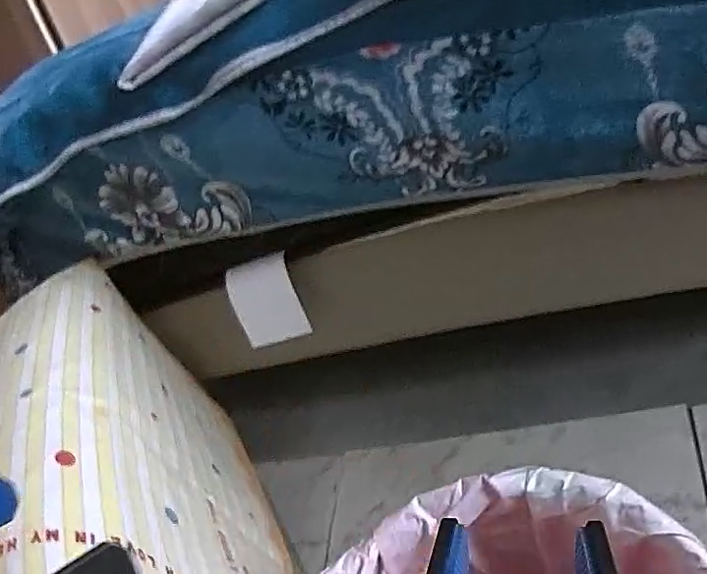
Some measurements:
Operator: Measure how far the spot at (680, 206) and the spot at (697, 239) are from each other.
1) 9.7 centimetres
2) 14.0 centimetres
3) 4.7 centimetres
4) 6.8 centimetres
Robot: 3
Operator: What is the true 3D distance from the spot at (608, 186) to the spot at (252, 243)?
1) 7.6 centimetres
2) 16.6 centimetres
3) 36.2 centimetres
Robot: 3
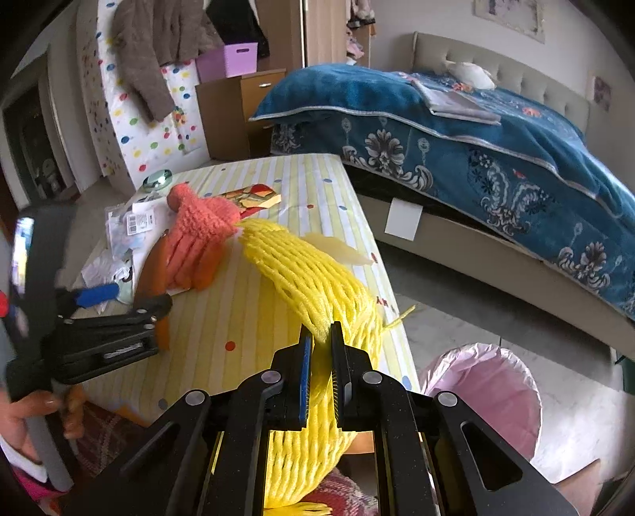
Operator: Measure how far the spot at (180, 116) and the spot at (249, 424) are from each other.
1) 171.2 centimetres
2) 104.4 centimetres
3) 280.7 centimetres
4) 63.6 centimetres
Robot: 1
Operator: What is the true 3D distance from the spot at (258, 65) to the spot at (172, 160)?
1) 40.7 centimetres
2) 58.4 centimetres
3) 83.7 centimetres
Robot: 3
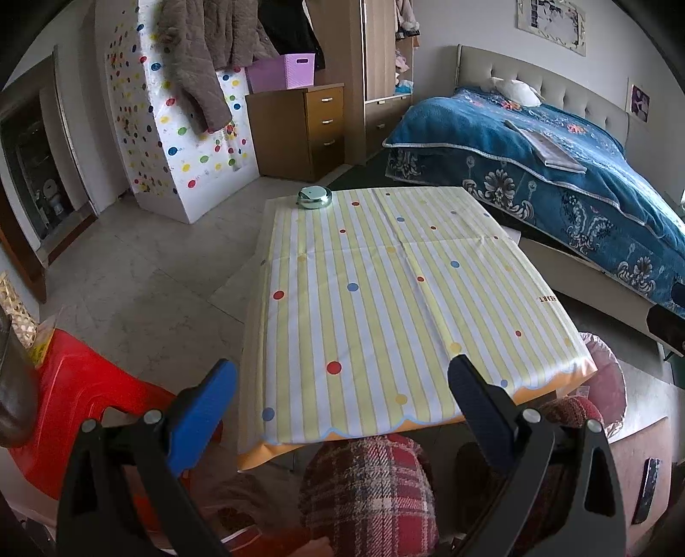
Operator: Measure how far the spot at (314, 365) and the spot at (317, 405) are from each other.
1) 2.9 centimetres
2) 1.2 centimetres
3) 1.9 centimetres
4) 4.5 centimetres
Robot: 4
Operator: What is the true 3D distance from the spot at (345, 488) to the spot at (394, 231)?
1) 69.0 centimetres
2) 37.5 centimetres
Robot: 2
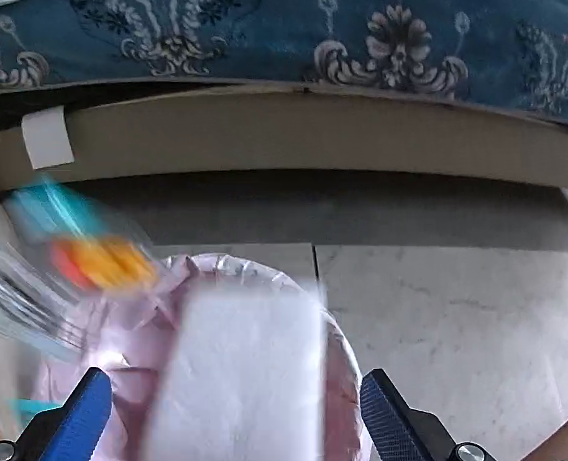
Operator: Measure how far the spot at (116, 389) and the spot at (3, 70) are from each other.
1) 46.3 centimetres
2) 27.6 centimetres
3) 77.8 centimetres
4) 16.4 centimetres
Robot: 1
Operator: What is the true 3D distance from the spot at (347, 303) to the spot at (388, 7)?
1) 21.8 centimetres
2) 45.6 centimetres
Robot: 2
